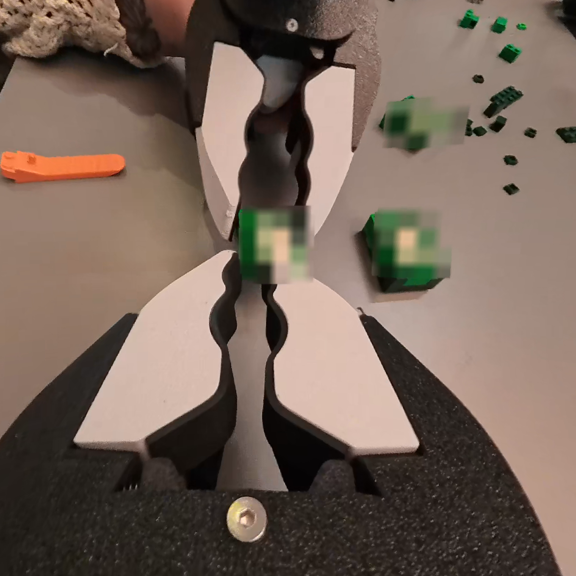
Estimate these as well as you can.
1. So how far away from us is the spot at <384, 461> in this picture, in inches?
I'd say 2.5 in.
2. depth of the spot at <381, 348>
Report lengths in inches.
3.5 in or so.
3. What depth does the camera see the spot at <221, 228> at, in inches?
Looks like 6.8 in.
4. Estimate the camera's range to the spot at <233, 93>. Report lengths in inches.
That's 6.3 in.
